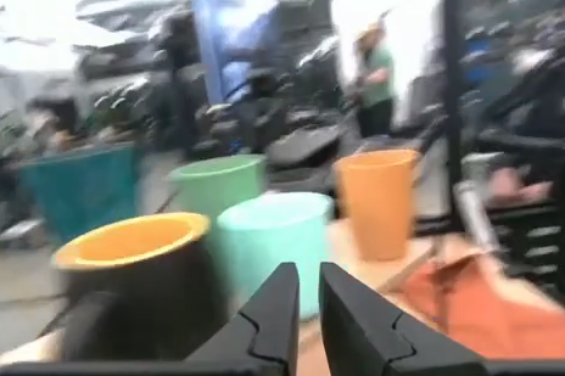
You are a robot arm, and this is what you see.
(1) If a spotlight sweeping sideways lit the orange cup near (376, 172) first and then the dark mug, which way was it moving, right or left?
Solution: Left.
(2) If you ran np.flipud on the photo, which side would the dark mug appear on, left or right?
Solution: Left.
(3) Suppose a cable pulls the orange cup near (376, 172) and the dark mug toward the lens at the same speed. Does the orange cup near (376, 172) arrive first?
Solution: No.
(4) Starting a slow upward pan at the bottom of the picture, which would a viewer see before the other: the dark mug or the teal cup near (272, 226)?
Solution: The dark mug.
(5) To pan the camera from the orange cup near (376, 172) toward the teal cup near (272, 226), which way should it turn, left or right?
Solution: Left.
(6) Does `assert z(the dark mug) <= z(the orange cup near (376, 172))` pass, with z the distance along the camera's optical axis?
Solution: Yes.
